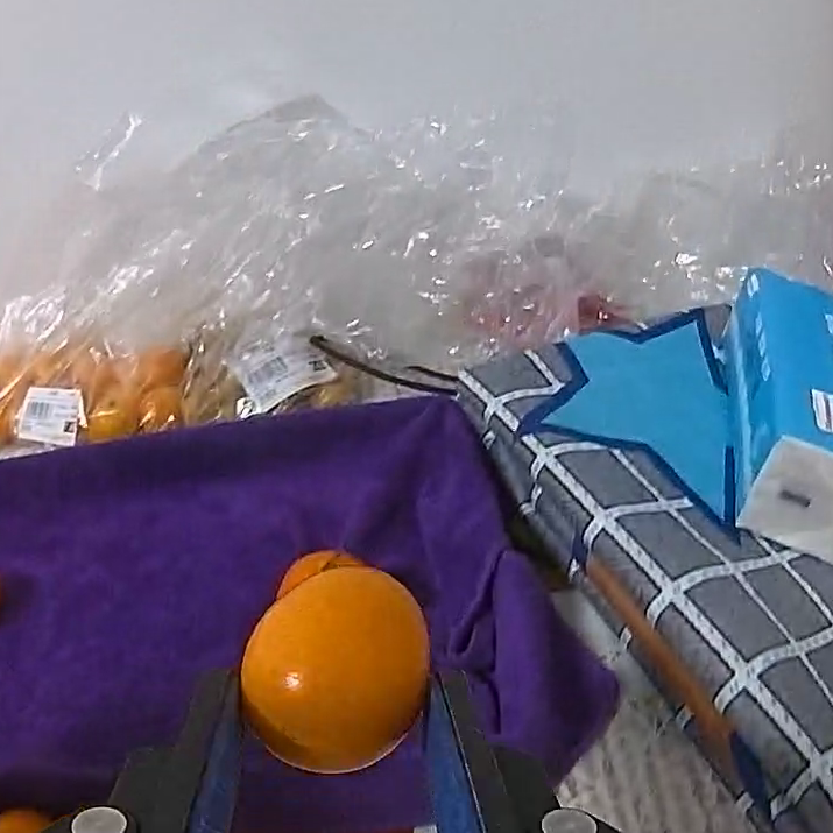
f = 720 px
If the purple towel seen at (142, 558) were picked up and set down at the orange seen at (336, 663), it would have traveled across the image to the right.
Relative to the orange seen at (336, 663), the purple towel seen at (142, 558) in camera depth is farther.
